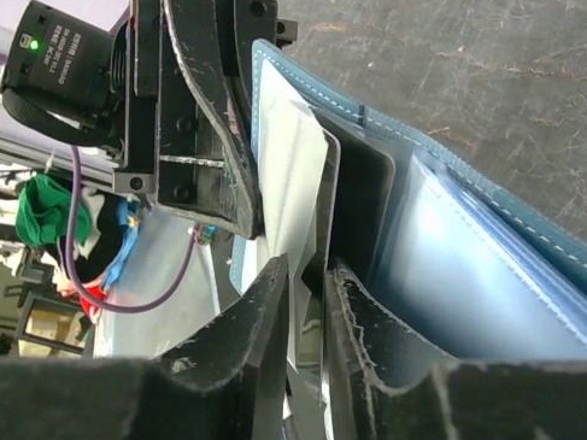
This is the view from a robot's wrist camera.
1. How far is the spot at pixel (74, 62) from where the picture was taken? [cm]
Around 28.7 cm.
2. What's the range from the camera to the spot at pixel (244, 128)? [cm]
Around 20.0 cm.
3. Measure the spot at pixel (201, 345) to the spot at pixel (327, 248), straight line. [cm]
Around 5.9 cm.
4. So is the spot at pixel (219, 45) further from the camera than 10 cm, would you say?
Yes.
